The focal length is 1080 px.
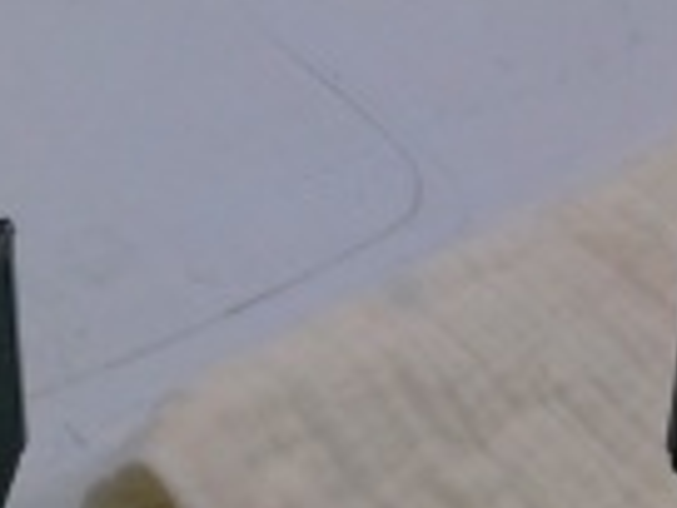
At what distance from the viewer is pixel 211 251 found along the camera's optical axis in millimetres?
237

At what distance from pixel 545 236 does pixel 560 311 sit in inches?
0.87

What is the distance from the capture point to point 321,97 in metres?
0.29

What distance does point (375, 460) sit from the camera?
0.18 meters

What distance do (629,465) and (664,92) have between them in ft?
0.54

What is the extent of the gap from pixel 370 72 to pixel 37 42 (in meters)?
0.09

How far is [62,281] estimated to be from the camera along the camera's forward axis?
0.22 metres

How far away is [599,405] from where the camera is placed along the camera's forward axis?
21.8cm

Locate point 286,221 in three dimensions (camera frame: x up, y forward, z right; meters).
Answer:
(0.007, 0.250, -0.013)

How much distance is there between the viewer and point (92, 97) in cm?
26.5

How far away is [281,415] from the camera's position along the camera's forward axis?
17.2 centimetres

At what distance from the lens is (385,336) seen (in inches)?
7.79

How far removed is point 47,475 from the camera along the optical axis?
184mm

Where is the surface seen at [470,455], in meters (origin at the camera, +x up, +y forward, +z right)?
(-0.035, 0.193, 0.023)

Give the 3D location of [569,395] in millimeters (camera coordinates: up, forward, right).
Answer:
(-28, 215, 44)
